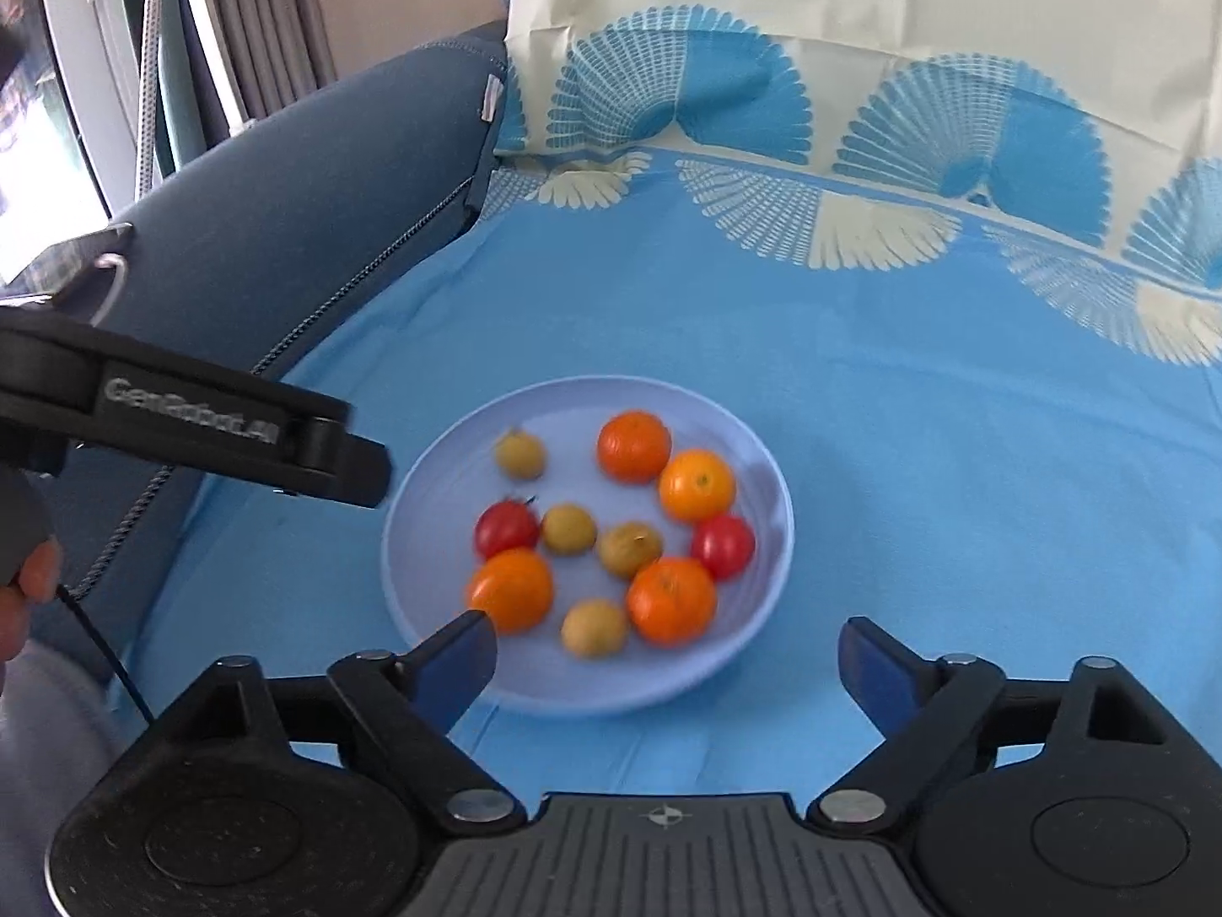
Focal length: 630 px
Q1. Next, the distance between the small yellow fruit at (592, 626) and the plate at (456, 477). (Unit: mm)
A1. I get 120 mm.

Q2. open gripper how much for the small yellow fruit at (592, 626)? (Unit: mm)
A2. Close to 28 mm.

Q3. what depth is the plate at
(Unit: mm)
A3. Approximately 323 mm.

